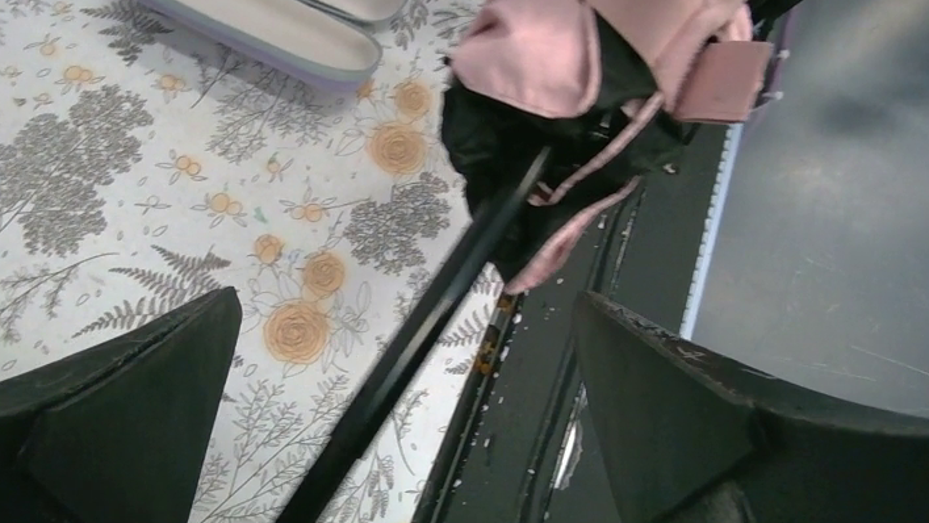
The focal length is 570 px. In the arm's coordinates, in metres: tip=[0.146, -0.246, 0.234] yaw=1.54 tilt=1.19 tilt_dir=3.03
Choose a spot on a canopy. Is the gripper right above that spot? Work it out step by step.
Canopy: at (614, 16)
Going straight down, the gripper lands at: (338, 369)
Error right in the picture: about 0.044 m
Error up in the picture: about 0.064 m
Picture right, in the arm's axes = (cos(yaw), sin(yaw)) = (cos(1.54), sin(1.54)) = (0.031, 1.000)
Picture up, in the arm's axes = (-sin(yaw), cos(yaw)) = (-1.000, 0.031)
Move = error right * picture right + error up * picture up = 0.044 * (0.031, 1.000) + 0.064 * (-1.000, 0.031) = (-0.063, 0.046) m
New position = tip + move = (0.146, -0.246) + (-0.063, 0.046) = (0.083, -0.200) m
Distance to move = sqrt((-0.063)^2 + 0.046^2) = 0.078 m
Lined up (within 0.02 m)? 0.078 >= 0.02, so no
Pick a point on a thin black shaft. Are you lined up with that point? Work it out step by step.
Thin black shaft: at (417, 347)
Going straight down, the gripper lands at: (338, 369)
Error right in the picture: about 0.000 m
Error up in the picture: about -0.013 m, ignoring height (the point only appears above the landing spot because of the viewpoint)
Picture right, in the arm's axes = (cos(yaw), sin(yaw)) = (cos(1.54), sin(1.54)) = (0.031, 1.000)
Picture up, in the arm's axes = (-sin(yaw), cos(yaw)) = (-1.000, 0.031)
Move = error right * picture right + error up * picture up = 0.000 * (0.031, 1.000) + (-0.013) * (-1.000, 0.031) = (0.013, 0.000) m
New position = tip + move = (0.146, -0.246) + (0.013, 0.000) = (0.159, -0.246) m
Distance to move = sqrt(0.013^2 + 0.000^2) = 0.013 m
Lined up (within 0.02 m)? 0.013 < 0.02, so yes
